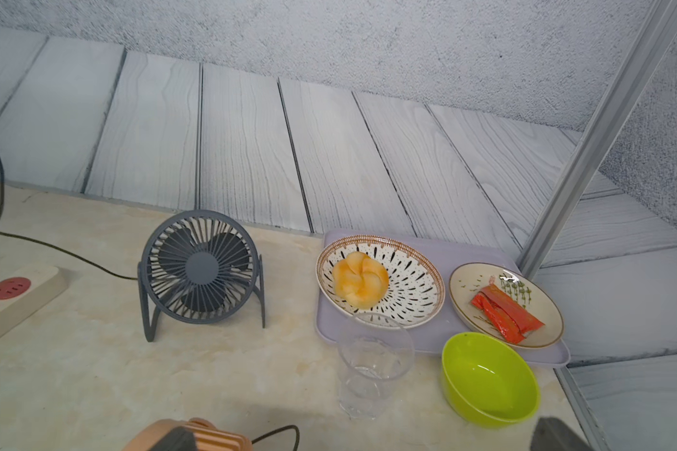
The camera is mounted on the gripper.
Q: How far must I push the gripper forward so the fingertips line up with the fan?
A: 3 in B: 10 in C: 4 in D: 7 in
A: B
Q: For the fan, what's the left/right correction for the gripper?
A: left: 7 in B: right: 7 in
A: A
